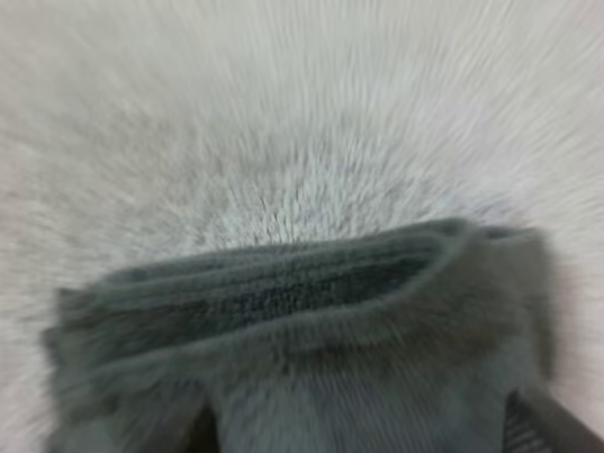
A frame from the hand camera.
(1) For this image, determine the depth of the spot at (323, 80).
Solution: Looks like 151 mm.
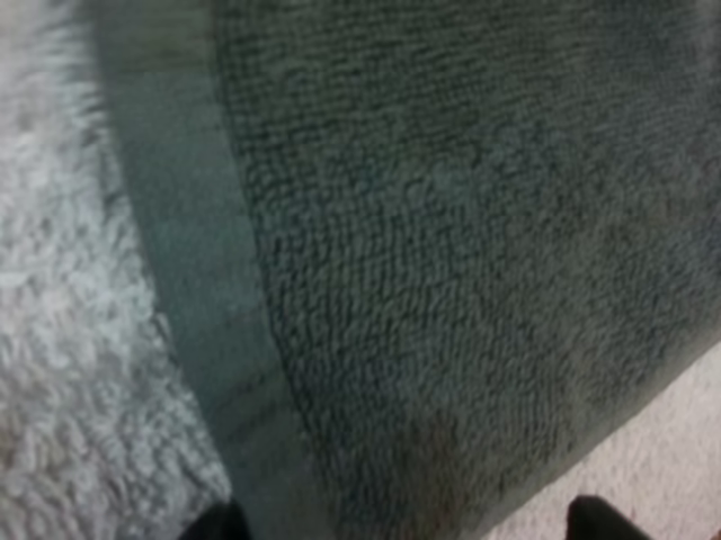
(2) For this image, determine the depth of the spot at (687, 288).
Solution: Looks like 157 mm.
